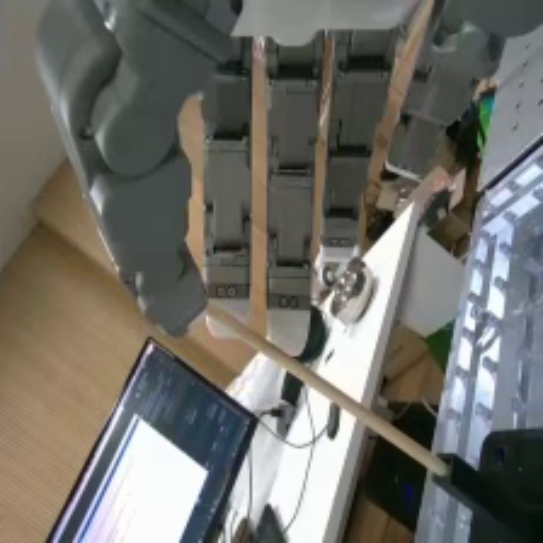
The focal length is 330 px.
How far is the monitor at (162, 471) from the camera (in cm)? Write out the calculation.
True size ≈ 31.5 cm
Edges: (100, 439), (223, 502)
Size in pixels = √((223 − 100)² + (502 − 439)²) = 138 px
Depth = focal length × true size / size in pixels = 330 × 31.5 / 138 = 75.3 cm
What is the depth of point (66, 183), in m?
2.458
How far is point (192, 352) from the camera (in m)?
2.547
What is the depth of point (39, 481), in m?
2.115
